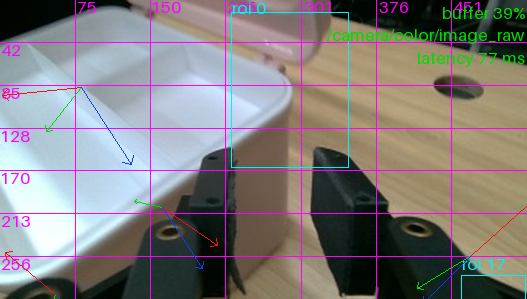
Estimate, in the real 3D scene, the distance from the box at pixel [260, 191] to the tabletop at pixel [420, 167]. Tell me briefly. Straight line: 0.178m.
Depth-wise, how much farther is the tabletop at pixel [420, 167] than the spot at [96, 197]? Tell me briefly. 0.137m.
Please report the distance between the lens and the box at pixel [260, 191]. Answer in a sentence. Its depth is about 0.195m.
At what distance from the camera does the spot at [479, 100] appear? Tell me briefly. Looks like 0.369m.
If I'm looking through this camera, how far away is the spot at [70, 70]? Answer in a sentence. It's 0.260m away.
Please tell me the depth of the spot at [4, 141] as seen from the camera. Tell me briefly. Close to 0.202m.
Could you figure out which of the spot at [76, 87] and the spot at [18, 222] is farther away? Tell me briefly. The spot at [76, 87], by depth.
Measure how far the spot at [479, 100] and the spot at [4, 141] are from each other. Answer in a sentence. That's roughly 0.431m.
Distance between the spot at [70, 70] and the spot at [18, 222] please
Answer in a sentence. I'd say 0.148m.
